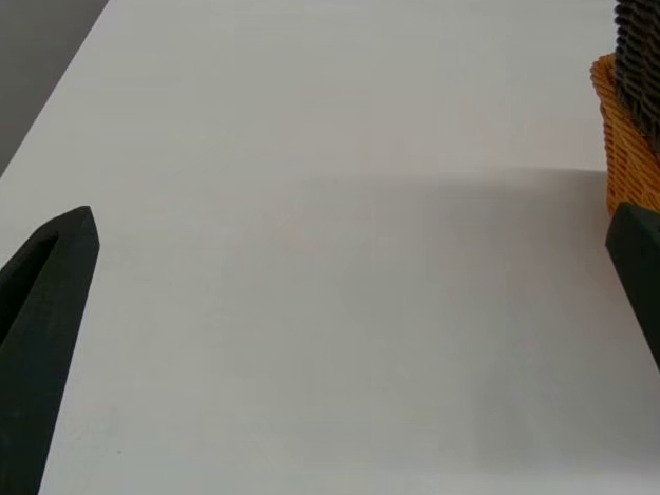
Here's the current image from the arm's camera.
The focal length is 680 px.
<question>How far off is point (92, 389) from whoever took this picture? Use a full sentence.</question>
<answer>Looking through the camera, point (92, 389) is about 12.7 inches away.</answer>
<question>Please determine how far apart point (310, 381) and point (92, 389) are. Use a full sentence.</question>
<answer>A string stretched from point (310, 381) to point (92, 389) would measure 4.2 inches.</answer>
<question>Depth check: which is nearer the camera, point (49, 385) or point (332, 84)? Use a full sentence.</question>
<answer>The nearer to the camera, of point (49, 385) and point (332, 84), is point (49, 385).</answer>
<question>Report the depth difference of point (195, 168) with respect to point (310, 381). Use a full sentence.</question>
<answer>The offset in depth of point (195, 168) relative to point (310, 381) is 4.7 inches.</answer>
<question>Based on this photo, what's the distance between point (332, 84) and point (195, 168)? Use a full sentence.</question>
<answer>The 3D distance between point (332, 84) and point (195, 168) comes to 6.1 inches.</answer>
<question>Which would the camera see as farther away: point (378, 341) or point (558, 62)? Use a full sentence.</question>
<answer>Out of point (378, 341) and point (558, 62), the one further from the camera is point (558, 62).</answer>
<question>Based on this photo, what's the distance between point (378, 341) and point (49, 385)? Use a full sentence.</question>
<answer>The Euclidean distance from point (378, 341) to point (49, 385) measures 10.9 inches.</answer>
